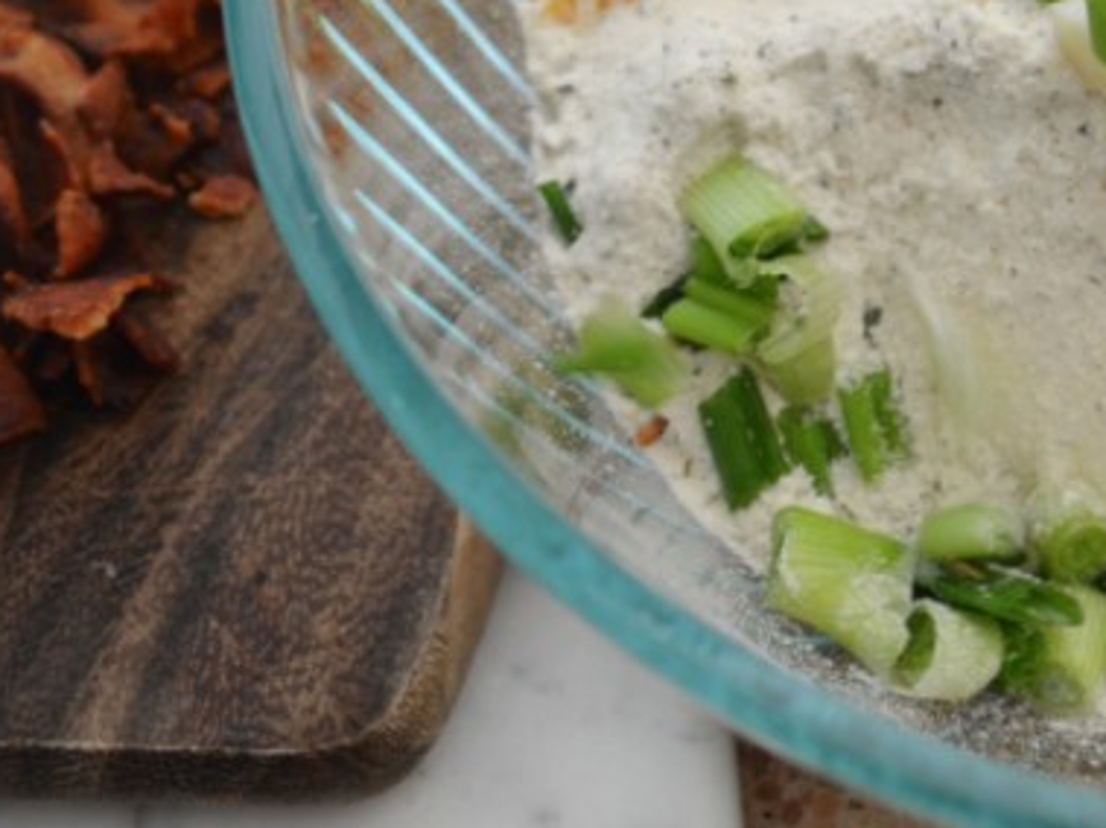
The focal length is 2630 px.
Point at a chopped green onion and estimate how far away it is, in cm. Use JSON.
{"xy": [841, 581], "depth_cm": 24.6}
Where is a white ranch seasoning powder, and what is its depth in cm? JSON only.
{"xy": [917, 234], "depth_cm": 26.2}
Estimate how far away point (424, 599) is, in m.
0.28
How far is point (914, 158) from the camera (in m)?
0.26
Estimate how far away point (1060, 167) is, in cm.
25.5
